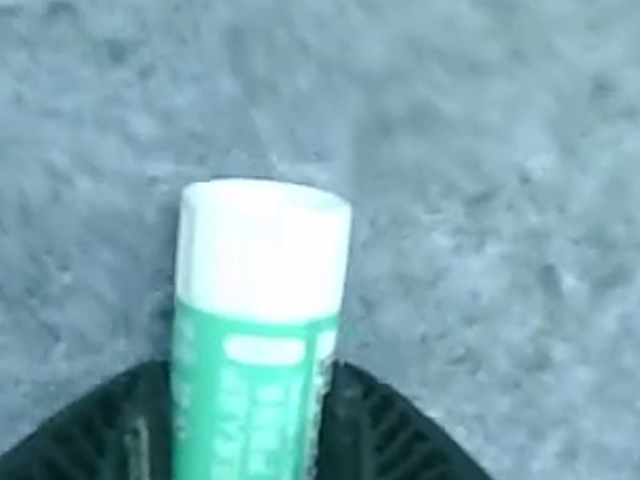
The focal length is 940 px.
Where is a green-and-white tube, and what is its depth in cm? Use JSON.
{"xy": [246, 428], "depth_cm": 10.8}
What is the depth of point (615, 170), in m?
0.118
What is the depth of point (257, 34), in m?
0.115
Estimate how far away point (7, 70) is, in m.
0.117
